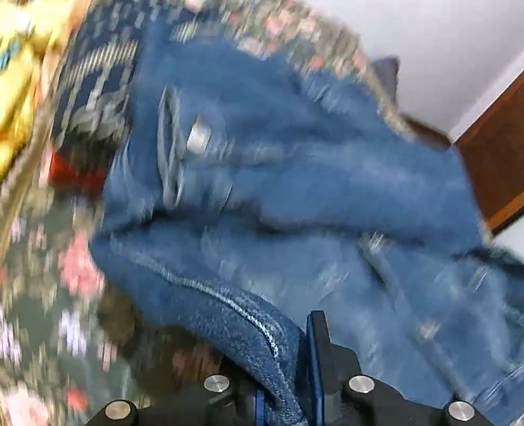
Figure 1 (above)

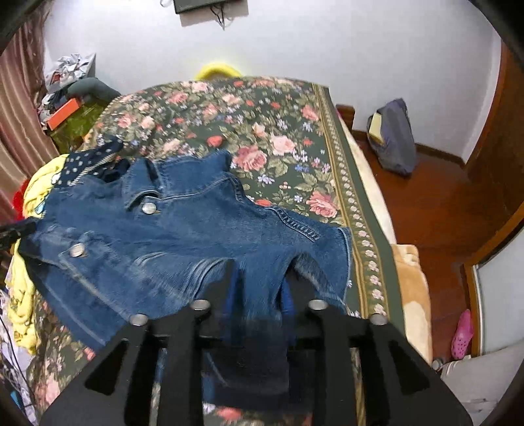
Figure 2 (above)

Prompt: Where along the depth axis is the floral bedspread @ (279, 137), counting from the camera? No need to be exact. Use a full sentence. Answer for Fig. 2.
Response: The z-distance from the camera to the floral bedspread @ (279, 137) is 40 cm.

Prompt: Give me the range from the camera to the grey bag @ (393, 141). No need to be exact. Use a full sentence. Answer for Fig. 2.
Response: The depth of the grey bag @ (393, 141) is 94 cm.

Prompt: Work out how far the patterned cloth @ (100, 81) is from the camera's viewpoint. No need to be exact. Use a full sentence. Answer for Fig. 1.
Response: The distance between the lens and the patterned cloth @ (100, 81) is 24 cm.

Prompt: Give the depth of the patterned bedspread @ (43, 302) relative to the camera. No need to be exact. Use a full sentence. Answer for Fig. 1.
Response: The patterned bedspread @ (43, 302) appears at a camera distance of 20 cm.

